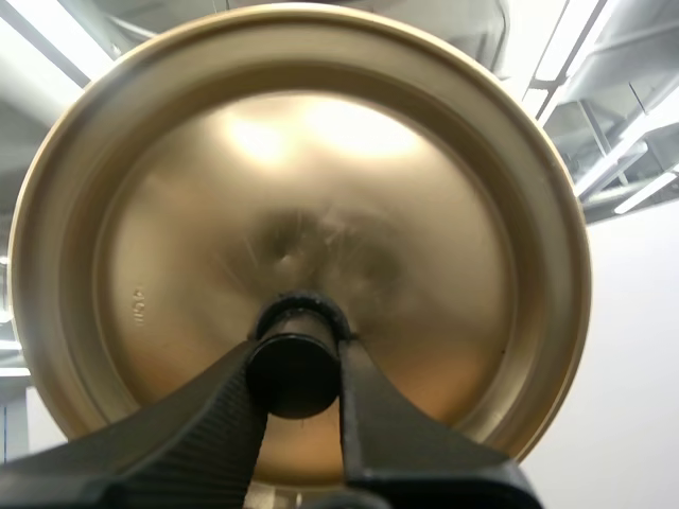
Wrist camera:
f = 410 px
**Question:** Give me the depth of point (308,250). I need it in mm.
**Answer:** 137 mm

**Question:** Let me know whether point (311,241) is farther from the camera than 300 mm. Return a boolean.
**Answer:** false

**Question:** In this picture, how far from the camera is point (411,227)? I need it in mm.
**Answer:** 136 mm

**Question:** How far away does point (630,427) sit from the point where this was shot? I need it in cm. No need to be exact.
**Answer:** 44 cm

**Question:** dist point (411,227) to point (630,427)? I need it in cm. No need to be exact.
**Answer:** 46 cm

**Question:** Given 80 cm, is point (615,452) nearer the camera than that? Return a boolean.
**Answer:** true

